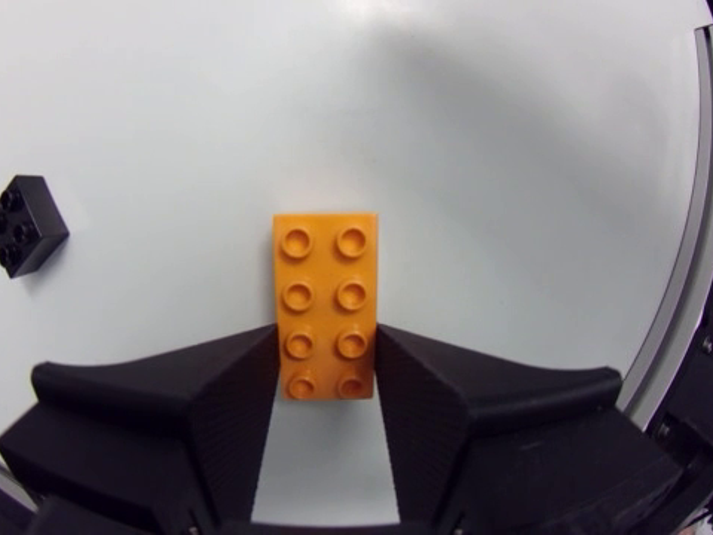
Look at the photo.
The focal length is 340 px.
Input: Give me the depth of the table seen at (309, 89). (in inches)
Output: 4.2
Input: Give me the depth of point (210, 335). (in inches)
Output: 4.7
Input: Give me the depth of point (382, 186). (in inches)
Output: 4.7
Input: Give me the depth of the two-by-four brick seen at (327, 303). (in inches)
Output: 4.1
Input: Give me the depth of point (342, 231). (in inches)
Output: 3.9
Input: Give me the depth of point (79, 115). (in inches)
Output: 3.6
